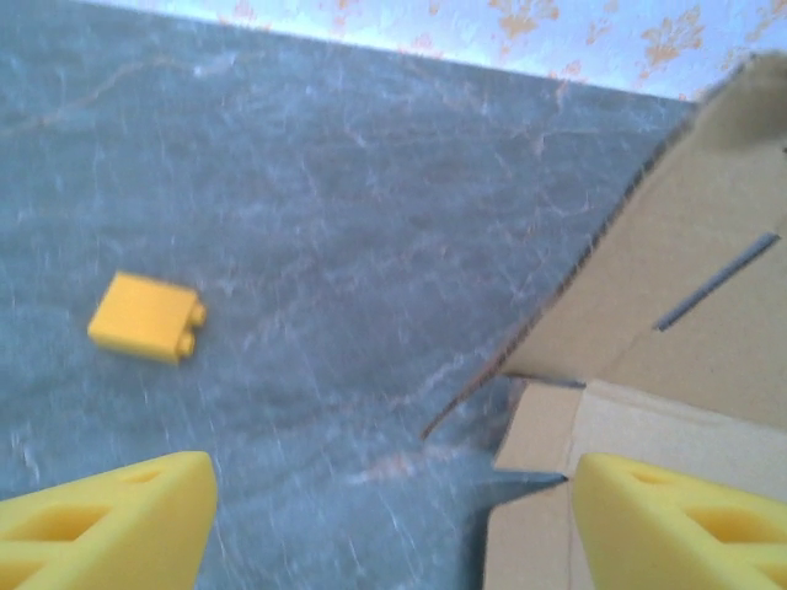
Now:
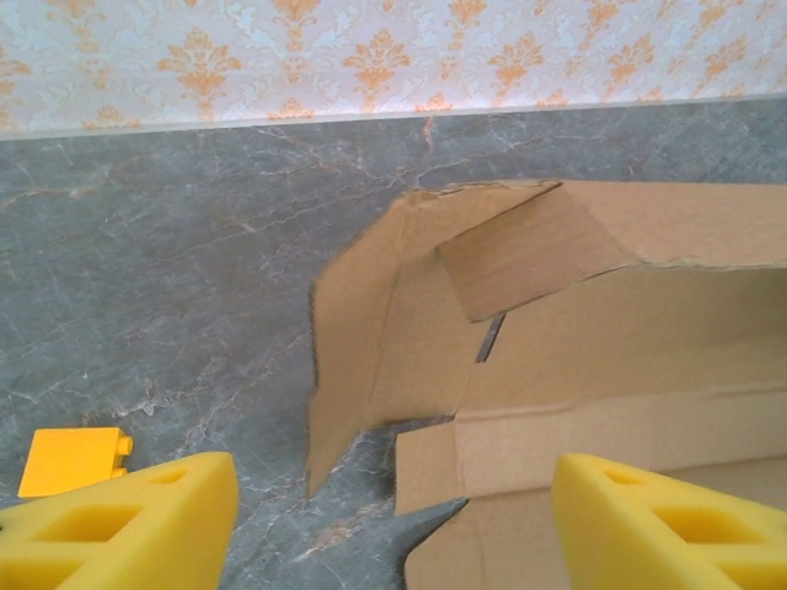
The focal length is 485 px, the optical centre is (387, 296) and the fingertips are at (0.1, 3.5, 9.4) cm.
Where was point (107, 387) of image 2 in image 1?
[191, 257]
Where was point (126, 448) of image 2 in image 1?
[199, 317]
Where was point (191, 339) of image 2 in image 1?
[283, 232]
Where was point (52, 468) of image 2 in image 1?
[123, 317]
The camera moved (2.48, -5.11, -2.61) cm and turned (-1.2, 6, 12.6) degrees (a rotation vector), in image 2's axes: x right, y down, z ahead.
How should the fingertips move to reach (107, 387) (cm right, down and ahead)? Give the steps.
Same point in image 1: (191, 257)
Lens distortion: small
Corrected for the turn = (191, 257) rotated by (1.2, -6, -12.6) degrees = (124, 296)
Shift in y = 296 - 387 = -91 px
Pixels from centre = 296 - 296 = 0 px
Depth = (focal length · move down - pixels from centre · move ahead) / shift = (485 · (-5.11) - 0 · (-2.61)) / (-91) = (-2478.35 - 0) / (-91) = -2478.35 / (-91) = 27.2 cm
Right of the camera ≈ -15.8 cm
Down from the camera ≈ 5.2 cm
Offset = (right, down, depth) - fingertips = (-15.8, 5.2, 27.2) - (0.1, 3.5, 9.4) = (-15.9, 1.7, 17.8) cm
Between the fingers? no
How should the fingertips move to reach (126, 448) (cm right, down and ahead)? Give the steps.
Same point in image 1: (199, 317)
Lens distortion: small
Corrected for the turn = (199, 317) rotated by (1.2, -6, -12.6) degrees = (147, 356)
Shift in y = 356 - 448 = -92 px
Pixels from centre = 356 - 296 = 60 px
Depth = (focal length · move down - pixels from centre · move ahead) / shift = (485 · (-5.11) - 60 · (-2.61)) / (-92) = (-2478.35 - (-156.6)) / (-92) = -2321.75 / (-92) = 25.2 cm
Right of the camera ≈ -13.7 cm
Down from the camera ≈ 8.0 cm
Offset = (right, down, depth) - fingertips = (-13.7, 8.0, 25.2) - (0.1, 3.5, 9.4) = (-13.8, 4.5, 15.8) cm
Between the fingers? no
